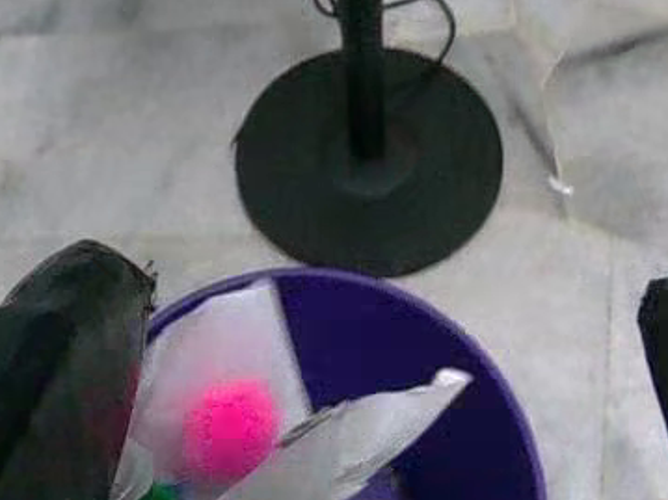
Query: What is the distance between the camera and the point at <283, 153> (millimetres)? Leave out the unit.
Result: 827
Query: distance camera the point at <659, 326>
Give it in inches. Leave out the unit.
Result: 3.9
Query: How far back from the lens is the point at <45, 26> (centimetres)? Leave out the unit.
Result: 92.8
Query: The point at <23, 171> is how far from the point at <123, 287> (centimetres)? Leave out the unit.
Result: 82.8
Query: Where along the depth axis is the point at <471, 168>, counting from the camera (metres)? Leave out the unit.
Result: 0.799
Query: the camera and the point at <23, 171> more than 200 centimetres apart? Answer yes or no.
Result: no
